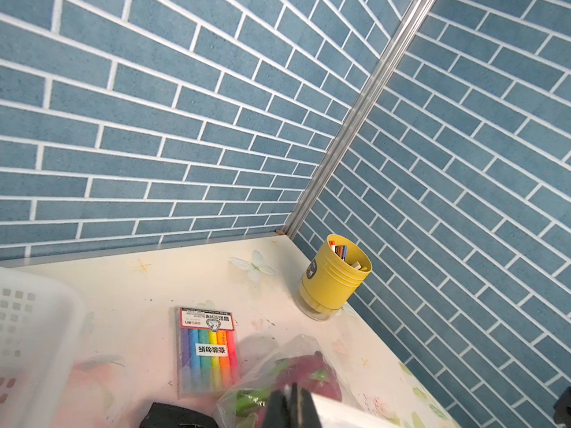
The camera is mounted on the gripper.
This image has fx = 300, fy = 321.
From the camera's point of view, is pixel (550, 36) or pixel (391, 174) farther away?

Pixel (391, 174).

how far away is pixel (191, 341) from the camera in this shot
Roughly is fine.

Roughly 44 cm.

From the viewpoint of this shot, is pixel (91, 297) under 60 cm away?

Yes.

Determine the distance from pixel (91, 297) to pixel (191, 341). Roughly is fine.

Roughly 16 cm.

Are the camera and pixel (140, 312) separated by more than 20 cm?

Yes.

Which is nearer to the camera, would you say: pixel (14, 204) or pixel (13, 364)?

Pixel (13, 364).

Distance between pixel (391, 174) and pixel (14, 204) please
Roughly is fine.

Roughly 71 cm.

